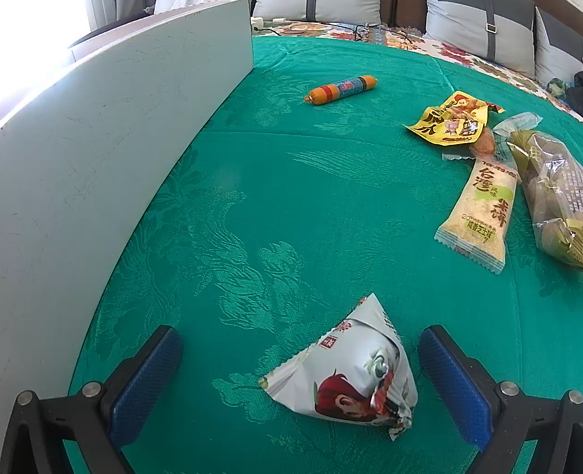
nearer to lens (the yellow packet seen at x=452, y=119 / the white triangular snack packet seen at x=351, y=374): white triangular snack packet
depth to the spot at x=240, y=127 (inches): 8
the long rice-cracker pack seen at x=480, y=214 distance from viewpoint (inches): 5
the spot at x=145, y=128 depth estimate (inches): 6
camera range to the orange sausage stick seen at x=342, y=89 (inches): 9
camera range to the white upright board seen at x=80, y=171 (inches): 4
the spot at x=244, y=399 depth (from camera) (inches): 4
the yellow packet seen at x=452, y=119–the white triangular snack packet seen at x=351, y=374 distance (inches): 9
